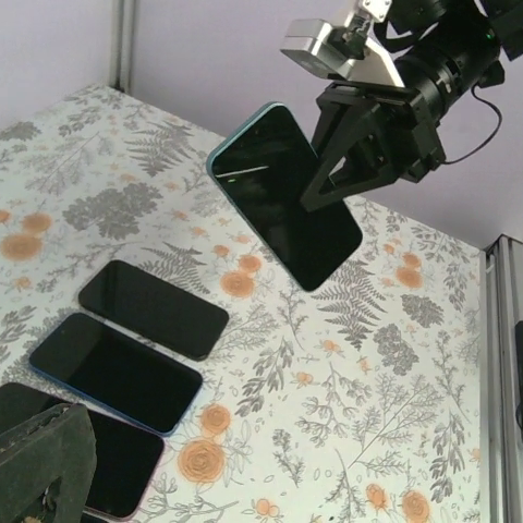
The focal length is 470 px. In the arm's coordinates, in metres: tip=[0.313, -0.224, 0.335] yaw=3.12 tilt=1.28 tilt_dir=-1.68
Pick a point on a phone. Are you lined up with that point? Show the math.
Phone: at (264, 162)
Going straight down, the gripper lands: below the image
Offset right in the image ≈ -0.010 m
Offset up in the image ≈ 0.232 m
Image right, in the arm's axes = (cos(yaw), sin(yaw)) = (cos(3.12), sin(3.12)) = (-1.000, 0.022)
Image up, in the arm's axes = (-sin(yaw), cos(yaw)) = (-0.022, -1.000)
Move = offset right × image right + offset up × image up = -0.010 × (-1.000, 0.022) + 0.232 × (-0.022, -1.000) = (0.005, -0.232) m
New position = tip + move = (0.313, -0.224) + (0.005, -0.232) = (0.318, -0.456) m
Distance to move = √(0.005² + (-0.232)²) = 0.232 m
Lined up (within 0.02 m)? 0.232 ≥ 0.02, so no
